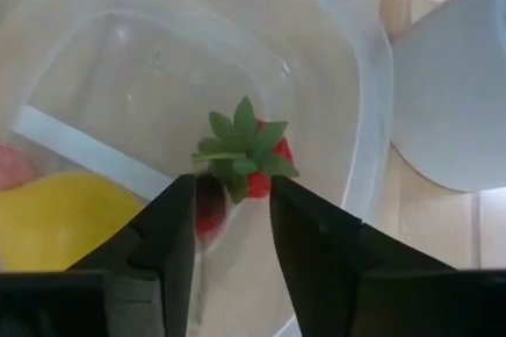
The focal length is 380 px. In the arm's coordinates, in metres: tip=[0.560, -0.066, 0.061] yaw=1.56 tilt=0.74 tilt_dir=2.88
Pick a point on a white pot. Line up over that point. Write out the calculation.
White pot: at (486, 81)
Spot straight below the gripper: (213, 208)
Offset right in the picture ≈ 0.101 m
Offset up in the picture ≈ 0.047 m
Picture right, in the arm's axes = (cos(yaw), sin(yaw)) = (cos(1.56), sin(1.56)) = (0.011, 1.000)
Picture up, in the arm's axes = (-sin(yaw), cos(yaw)) = (-1.000, 0.011)
Move = offset right × picture right + offset up × picture up = 0.101 × (0.011, 1.000) + 0.047 × (-1.000, 0.011) = (-0.046, 0.102) m
New position = tip + move = (0.560, -0.066) + (-0.046, 0.102) = (0.514, 0.036) m
Length of the move = √((-0.046)² + 0.102²) = 0.112 m
Lined up already (within 0.02 m)? 0.112 ≥ 0.02, so no
